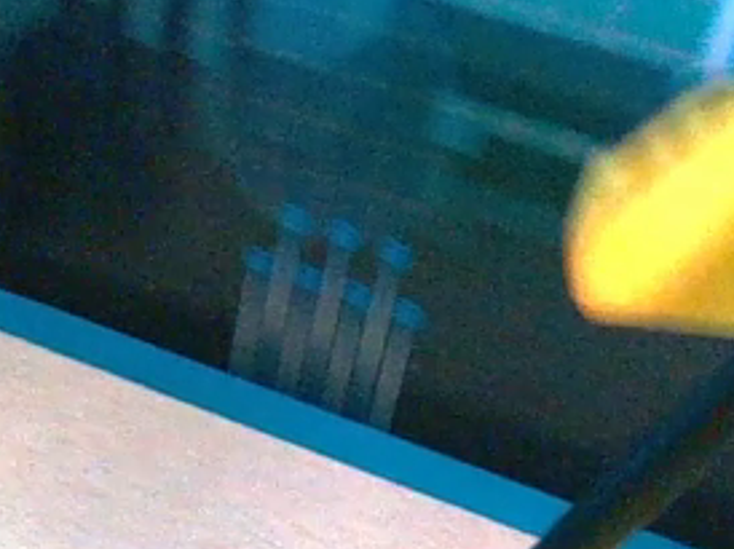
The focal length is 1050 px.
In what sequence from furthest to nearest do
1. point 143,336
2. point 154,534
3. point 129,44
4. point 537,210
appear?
point 143,336 → point 129,44 → point 537,210 → point 154,534

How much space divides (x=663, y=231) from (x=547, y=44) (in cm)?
41.8

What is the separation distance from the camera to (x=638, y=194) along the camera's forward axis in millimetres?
209

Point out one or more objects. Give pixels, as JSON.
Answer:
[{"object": "black cable", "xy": [630, 483]}]

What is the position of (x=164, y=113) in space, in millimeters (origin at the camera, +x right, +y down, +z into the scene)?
(-136, -108, 711)

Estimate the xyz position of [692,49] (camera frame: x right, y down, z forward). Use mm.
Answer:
(184, -127, 583)

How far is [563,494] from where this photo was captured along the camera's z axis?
71.6 cm

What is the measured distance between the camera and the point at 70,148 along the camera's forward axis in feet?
2.447

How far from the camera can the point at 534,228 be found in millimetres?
653

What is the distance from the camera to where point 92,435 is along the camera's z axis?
664 millimetres

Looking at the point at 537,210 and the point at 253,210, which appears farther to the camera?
the point at 253,210

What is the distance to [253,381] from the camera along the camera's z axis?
2.515ft

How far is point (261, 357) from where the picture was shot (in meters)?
0.758

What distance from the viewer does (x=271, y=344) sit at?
2.464ft

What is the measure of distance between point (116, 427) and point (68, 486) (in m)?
0.066

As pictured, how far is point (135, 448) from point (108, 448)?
0.016 meters

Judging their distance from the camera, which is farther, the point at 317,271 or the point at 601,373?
the point at 317,271

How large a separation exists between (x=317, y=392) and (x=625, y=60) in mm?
319
